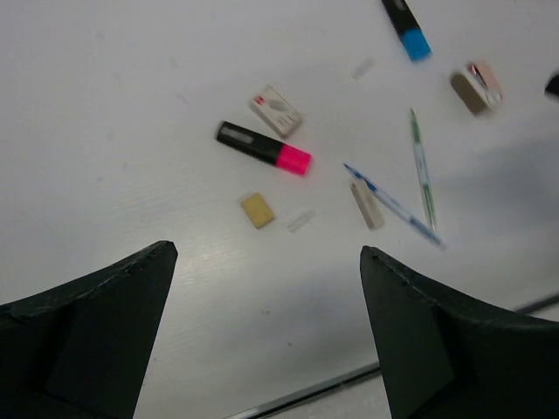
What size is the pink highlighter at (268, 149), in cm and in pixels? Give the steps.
Real size: about 10.5 cm
Edge pixels: (218, 129), (308, 166)
Size in the image = sqrt((308 - 218)^2 + (166 - 129)^2) = 97 px
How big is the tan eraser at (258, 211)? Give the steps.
Real size: about 3.3 cm
Edge pixels: (249, 197), (266, 223)
Size in the image = sqrt((266 - 249)^2 + (223 - 197)^2) = 31 px
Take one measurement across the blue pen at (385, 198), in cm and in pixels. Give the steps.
Real size: about 14.6 cm
Edge pixels: (344, 164), (444, 248)
Size in the image = sqrt((444 - 344)^2 + (248 - 164)^2) = 131 px
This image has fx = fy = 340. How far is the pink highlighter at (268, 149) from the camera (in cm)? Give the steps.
Depth = focal length * real size / size in the image = 340 * 10.5 / 97 = 36.8 cm
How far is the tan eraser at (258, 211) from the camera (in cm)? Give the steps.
Depth = focal length * real size / size in the image = 340 * 3.3 / 31 = 36.2 cm
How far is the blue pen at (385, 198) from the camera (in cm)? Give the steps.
Depth = focal length * real size / size in the image = 340 * 14.6 / 131 = 37.9 cm
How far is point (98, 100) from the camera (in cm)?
37.1
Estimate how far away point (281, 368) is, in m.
0.342
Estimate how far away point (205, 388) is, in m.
0.332
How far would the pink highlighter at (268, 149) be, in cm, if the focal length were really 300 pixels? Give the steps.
Depth = focal length * real size / size in the image = 300 * 10.5 / 97 = 32.5 cm
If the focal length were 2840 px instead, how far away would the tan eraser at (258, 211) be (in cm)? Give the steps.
Depth = focal length * real size / size in the image = 2840 * 3.3 / 31 = 302.3 cm
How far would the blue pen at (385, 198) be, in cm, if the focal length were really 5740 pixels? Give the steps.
Depth = focal length * real size / size in the image = 5740 * 14.6 / 131 = 639.7 cm
